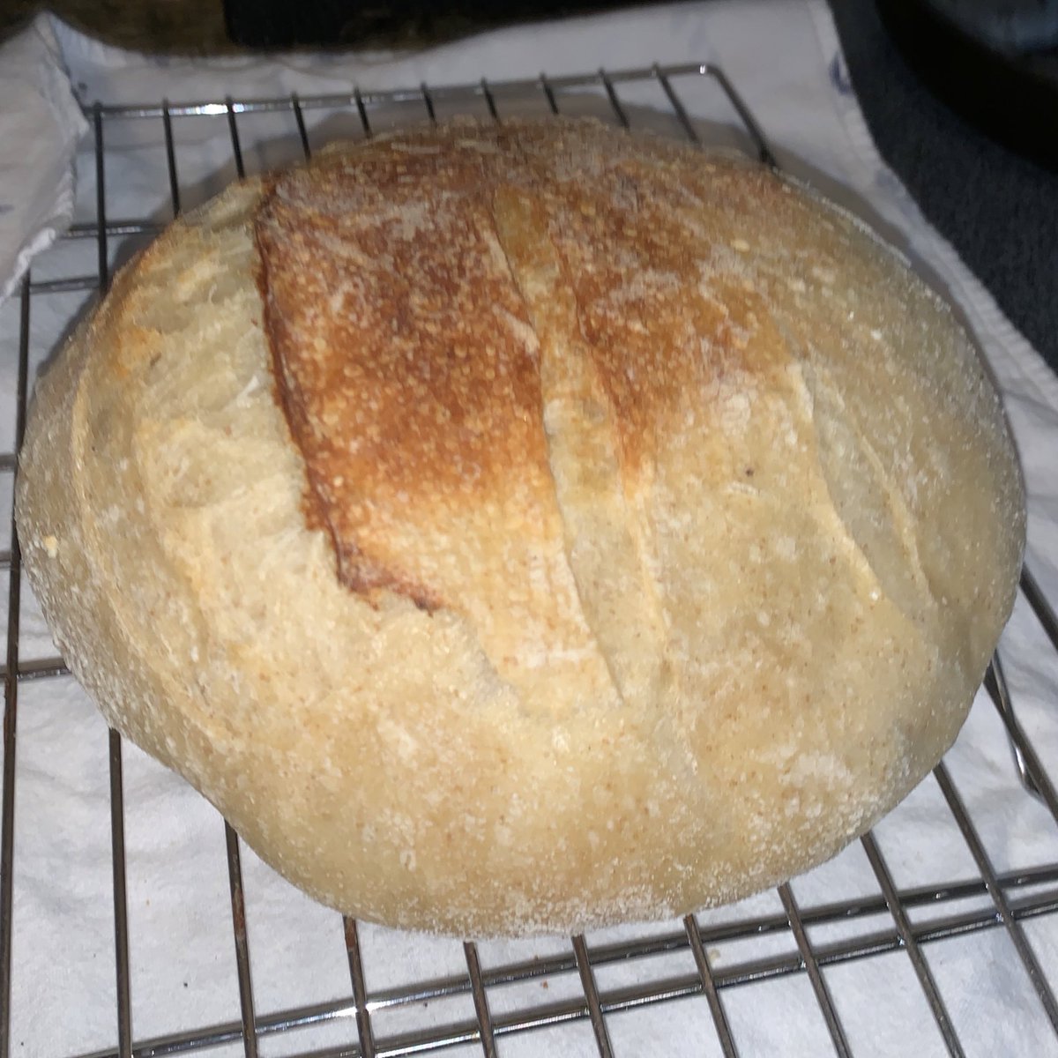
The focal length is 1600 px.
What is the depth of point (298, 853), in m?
0.378
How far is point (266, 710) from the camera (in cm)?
36.8
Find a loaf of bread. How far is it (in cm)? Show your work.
Location: (528, 520)
Edge pixels: (25, 483), (1017, 565)
Span in the image = sqrt((1017 - 25)**2 + (565 - 483)**2) = 995 px
Real span ~ 23.5 cm
Distance = focal length * real span / span in the image = 1600 * 23.5 / 995 = 37.8 cm
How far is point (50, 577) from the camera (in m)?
0.409
